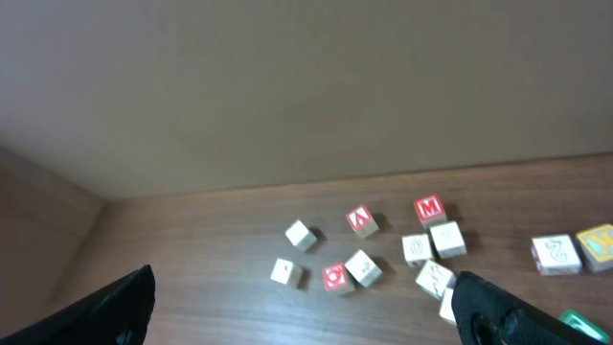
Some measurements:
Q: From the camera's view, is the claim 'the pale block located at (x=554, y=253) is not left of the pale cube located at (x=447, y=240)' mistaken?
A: No
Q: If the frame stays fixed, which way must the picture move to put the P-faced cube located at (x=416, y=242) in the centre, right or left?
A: Left
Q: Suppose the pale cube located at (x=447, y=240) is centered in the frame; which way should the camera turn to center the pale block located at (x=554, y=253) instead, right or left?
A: Right
